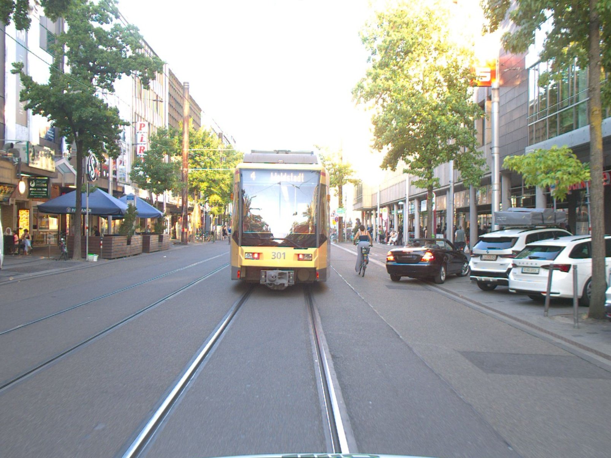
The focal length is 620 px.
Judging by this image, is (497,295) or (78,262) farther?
(78,262)

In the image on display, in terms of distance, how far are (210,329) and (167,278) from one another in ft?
32.7

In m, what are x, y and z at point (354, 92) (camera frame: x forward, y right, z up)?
(28.04, 2.22, 5.91)

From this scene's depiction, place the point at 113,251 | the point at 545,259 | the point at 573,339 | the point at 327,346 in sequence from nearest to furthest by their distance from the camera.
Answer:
the point at 327,346
the point at 573,339
the point at 545,259
the point at 113,251

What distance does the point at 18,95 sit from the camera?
30386 millimetres

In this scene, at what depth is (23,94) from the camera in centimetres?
3081

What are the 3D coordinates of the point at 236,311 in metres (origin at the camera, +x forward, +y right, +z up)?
(11.53, -1.30, -1.48)

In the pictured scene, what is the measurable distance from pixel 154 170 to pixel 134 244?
1084 centimetres

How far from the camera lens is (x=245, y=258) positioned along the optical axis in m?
13.8

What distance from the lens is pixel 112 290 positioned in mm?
15037

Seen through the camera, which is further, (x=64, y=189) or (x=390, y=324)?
(x=64, y=189)

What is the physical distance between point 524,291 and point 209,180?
45.6 metres

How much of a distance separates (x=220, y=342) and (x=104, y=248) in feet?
70.5

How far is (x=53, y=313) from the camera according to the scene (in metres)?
11.1

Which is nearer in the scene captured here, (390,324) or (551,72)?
(390,324)

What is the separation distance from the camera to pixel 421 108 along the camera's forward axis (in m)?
24.0

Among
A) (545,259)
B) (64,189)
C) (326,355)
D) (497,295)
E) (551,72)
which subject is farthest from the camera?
(64,189)

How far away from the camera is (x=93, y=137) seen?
94.4ft

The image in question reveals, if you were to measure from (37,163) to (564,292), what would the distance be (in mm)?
21881

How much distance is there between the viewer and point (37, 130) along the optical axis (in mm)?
32069

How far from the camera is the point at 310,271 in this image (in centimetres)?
1465

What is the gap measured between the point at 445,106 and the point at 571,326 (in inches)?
636

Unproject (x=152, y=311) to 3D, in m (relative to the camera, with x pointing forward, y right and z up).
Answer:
(11.40, -2.83, -1.45)
